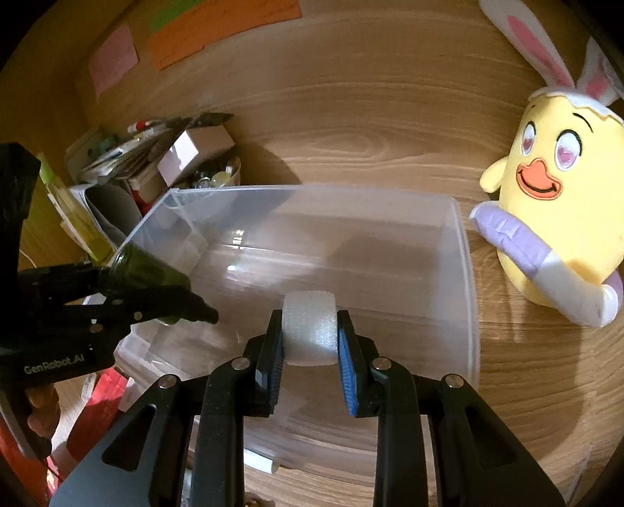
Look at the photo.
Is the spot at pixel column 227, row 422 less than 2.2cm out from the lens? no
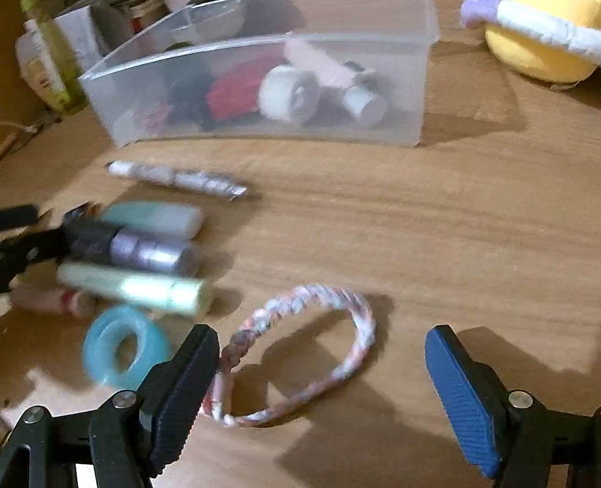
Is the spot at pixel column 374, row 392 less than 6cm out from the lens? no
